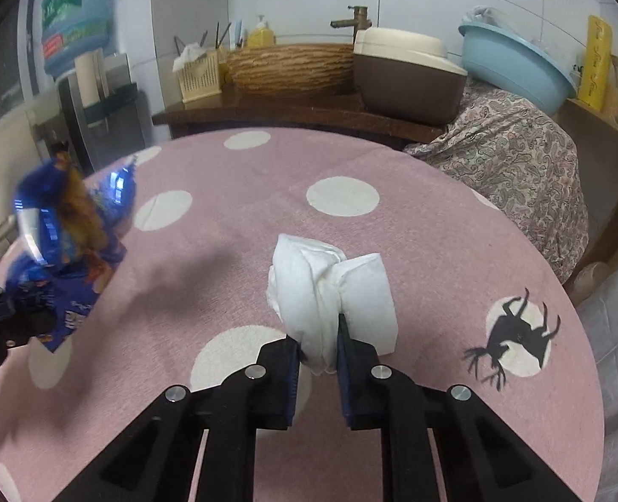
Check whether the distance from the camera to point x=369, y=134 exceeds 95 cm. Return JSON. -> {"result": false}
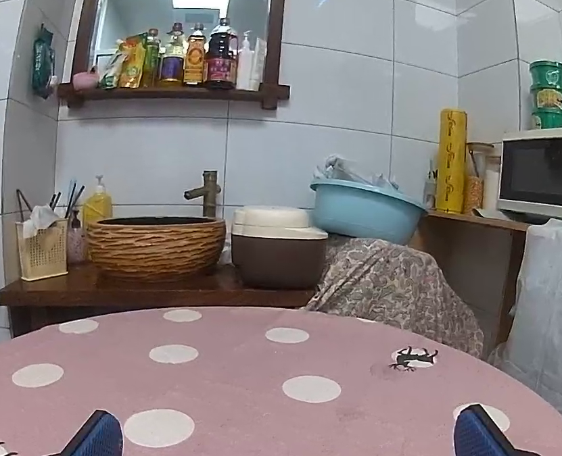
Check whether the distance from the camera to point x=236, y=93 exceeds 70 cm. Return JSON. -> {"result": true}
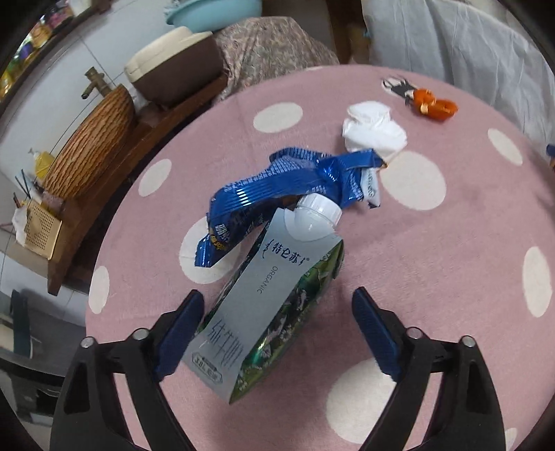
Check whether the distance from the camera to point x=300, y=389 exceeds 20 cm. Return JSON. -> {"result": false}
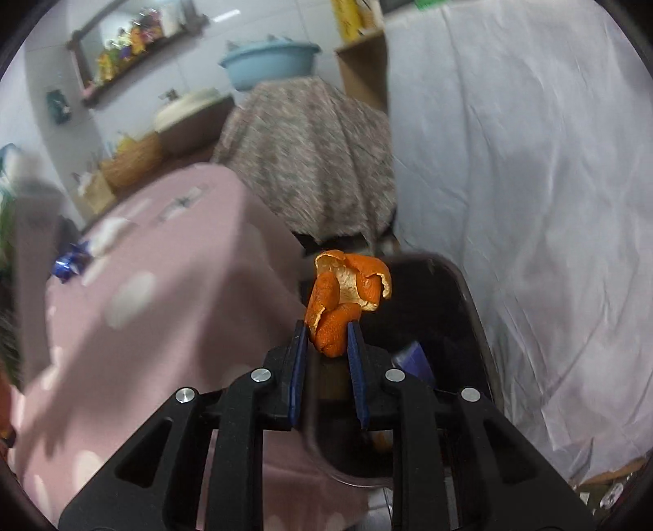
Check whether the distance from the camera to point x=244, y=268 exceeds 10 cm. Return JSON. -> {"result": true}
